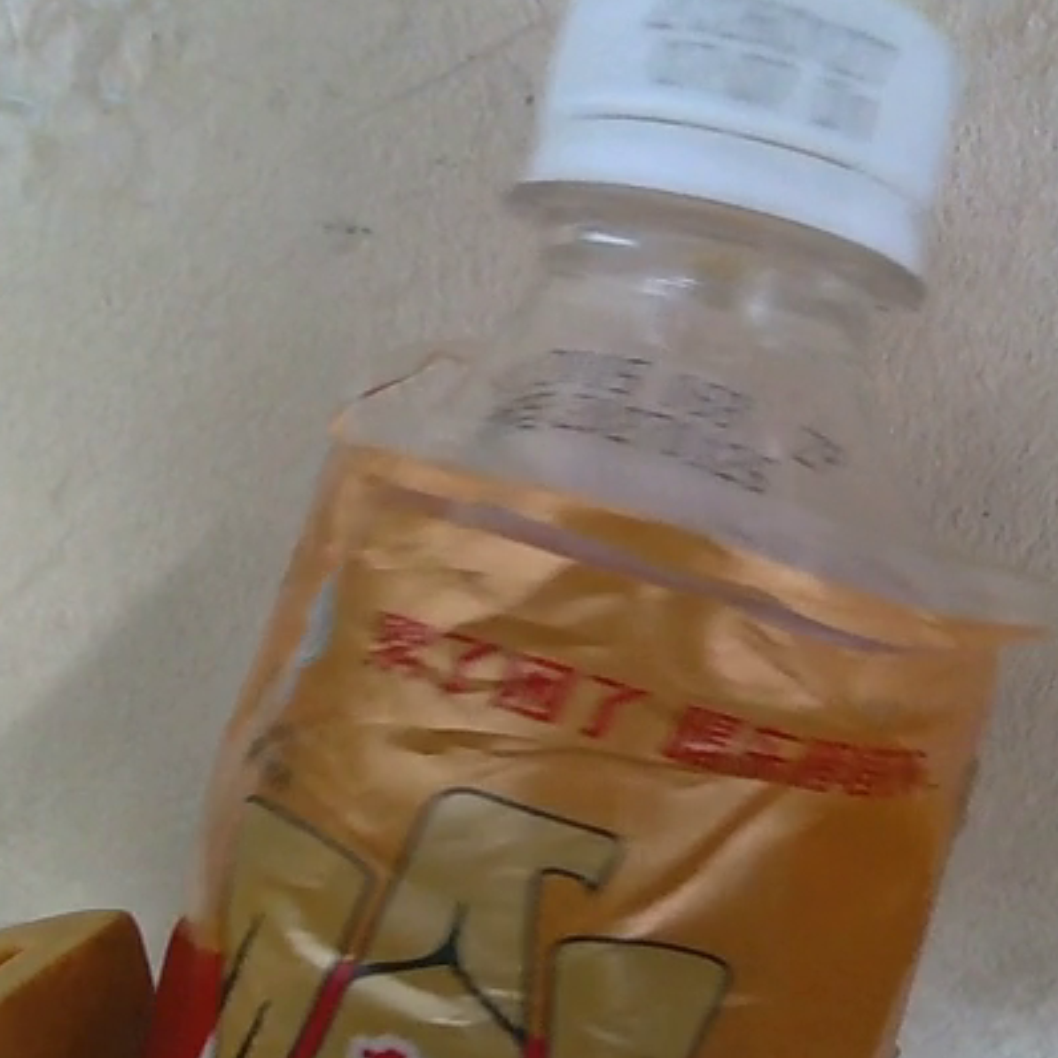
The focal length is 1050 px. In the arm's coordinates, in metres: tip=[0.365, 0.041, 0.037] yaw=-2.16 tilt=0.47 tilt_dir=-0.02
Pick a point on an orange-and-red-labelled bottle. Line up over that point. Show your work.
Orange-and-red-labelled bottle: pixel (588, 833)
Spot straight below the gripper: (642, 963)
Gap right in the picture ≈ 0.007 m (as if seen from straight overhead; perspective puts the point's pixel left of the landing spot)
Gap up in the picture ≈ 0.022 m
Picture right, in the arm's axes = (cos(yaw), sin(yaw)) = (cos(-2.16), sin(-2.16)) = (-0.556, -0.831)
Picture up, in the arm's axes = (-sin(yaw), cos(yaw)) = (0.831, -0.556)
Move = gap right × picture right + gap up × picture up = 0.007 × (-0.556, -0.831) + 0.022 × (0.831, -0.556) = (0.014, -0.018) m
New position = tip + move = (0.365, 0.041) + (0.014, -0.018) = (0.379, 0.023) m
Length of the move = √(0.014² + (-0.018)²) = 0.023 m
Lined up already (within 0.02 m)? 0.023 ≥ 0.02, so no
